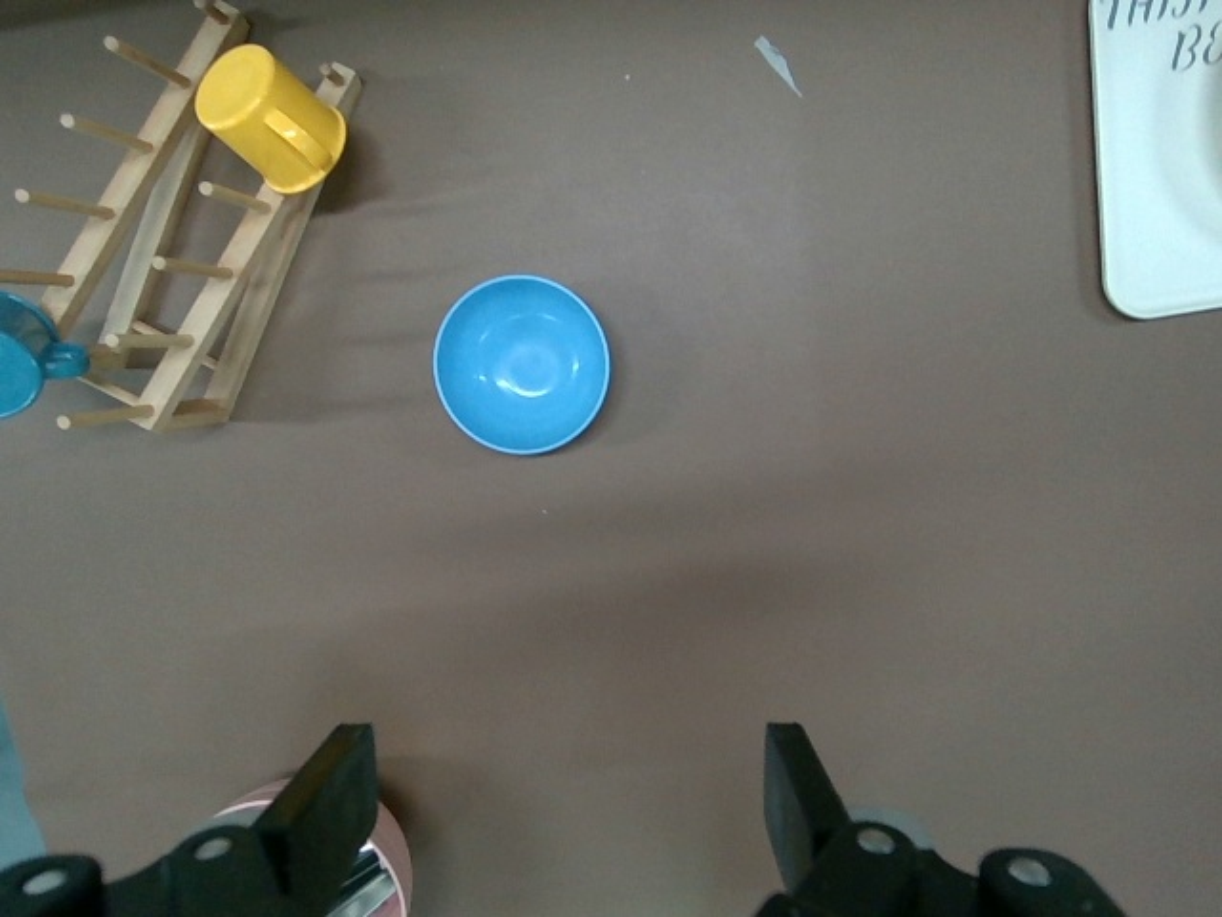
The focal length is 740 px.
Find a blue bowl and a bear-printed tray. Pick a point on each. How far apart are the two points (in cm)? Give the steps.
Blue bowl: at (522, 365), depth ≈ 59.8 cm
Bear-printed tray: at (1161, 172), depth ≈ 56.2 cm
Offset across the image ≈ 51.5 cm
Depth offset = 59.8 − 56.2 = 3.6 cm
Straight-line distance = √(offset across the image² + depth offset²) = √(51.5² + 3.6²) = 51.6 cm
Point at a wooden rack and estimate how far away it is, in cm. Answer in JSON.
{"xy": [167, 239], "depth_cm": 59.7}
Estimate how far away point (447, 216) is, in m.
0.595
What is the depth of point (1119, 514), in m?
0.605
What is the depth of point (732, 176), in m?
0.579
